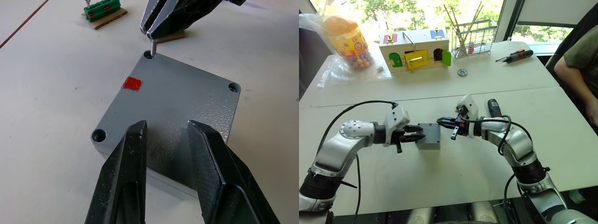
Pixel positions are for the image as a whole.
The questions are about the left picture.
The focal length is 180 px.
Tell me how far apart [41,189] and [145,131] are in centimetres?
10.6

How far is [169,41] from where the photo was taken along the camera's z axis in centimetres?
22.1

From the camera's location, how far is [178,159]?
9.8cm

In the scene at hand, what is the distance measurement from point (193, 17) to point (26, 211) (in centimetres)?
17.7

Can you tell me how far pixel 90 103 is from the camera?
6.84 inches

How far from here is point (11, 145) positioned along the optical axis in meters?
0.15

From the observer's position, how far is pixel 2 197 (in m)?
0.13

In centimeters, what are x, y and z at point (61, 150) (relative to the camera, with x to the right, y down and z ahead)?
(-7.3, 3.2, 15.2)

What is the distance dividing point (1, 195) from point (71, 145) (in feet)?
0.19

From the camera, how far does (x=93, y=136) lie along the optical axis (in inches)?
3.97

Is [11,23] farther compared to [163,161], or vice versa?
[11,23]

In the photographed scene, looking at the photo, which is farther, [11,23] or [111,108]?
[11,23]

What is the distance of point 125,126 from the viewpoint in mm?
105

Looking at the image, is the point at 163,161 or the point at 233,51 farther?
the point at 233,51

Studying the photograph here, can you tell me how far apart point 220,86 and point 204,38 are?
0.428 ft

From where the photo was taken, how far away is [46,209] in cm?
13.2

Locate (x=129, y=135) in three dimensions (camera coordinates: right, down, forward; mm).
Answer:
(-9, 10, 77)
